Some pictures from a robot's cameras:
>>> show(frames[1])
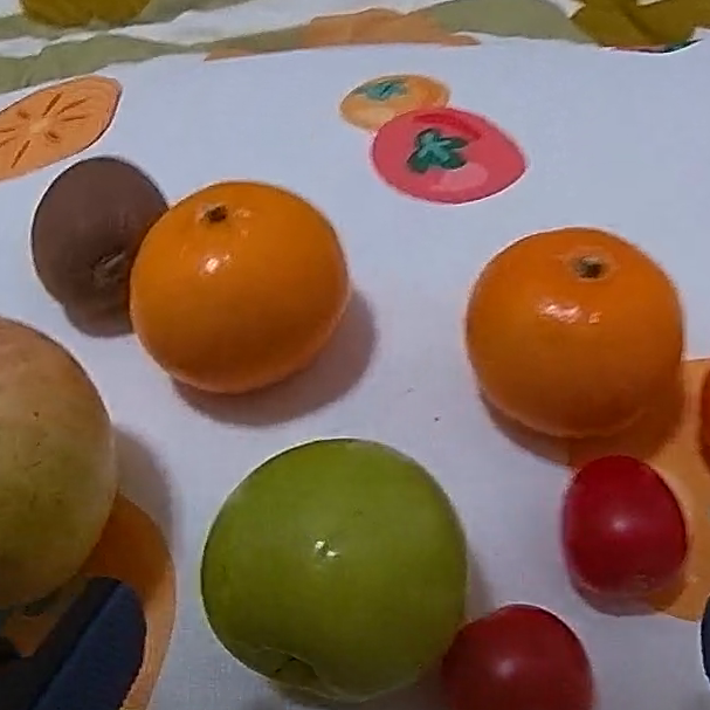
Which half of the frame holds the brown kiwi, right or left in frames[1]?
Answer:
left
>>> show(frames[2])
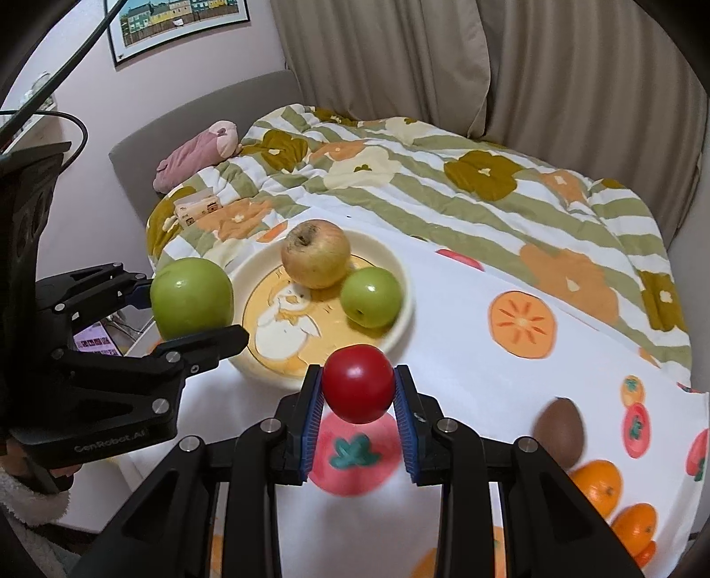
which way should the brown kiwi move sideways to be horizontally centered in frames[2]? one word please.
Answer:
left
